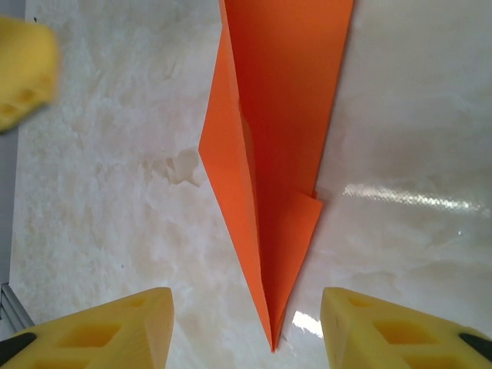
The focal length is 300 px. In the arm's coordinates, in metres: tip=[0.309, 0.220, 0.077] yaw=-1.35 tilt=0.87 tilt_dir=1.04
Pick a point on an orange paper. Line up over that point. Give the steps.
Orange paper: at (279, 58)
Going straight down, the gripper lands at: (339, 272)
Offset right in the picture: about -0.028 m
Offset up in the picture: about 0.114 m
Picture right, in the arm's axes = (cos(yaw), sin(yaw)) = (cos(-1.35), sin(-1.35)) = (0.219, -0.976)
Picture up, in the arm's axes = (-sin(yaw), cos(yaw)) = (0.976, 0.219)
Move = offset right * picture right + offset up * picture up = -0.028 * (0.219, -0.976) + 0.114 * (0.976, 0.219) = (0.105, 0.052) m
Goal = tip + move = (0.309, 0.220) + (0.105, 0.052) = (0.414, 0.272) m
Length of the move = sqrt(0.105^2 + 0.052^2) = 0.117 m
Lined up before moving (within 0.02 m)? 0.117 >= 0.02, so no
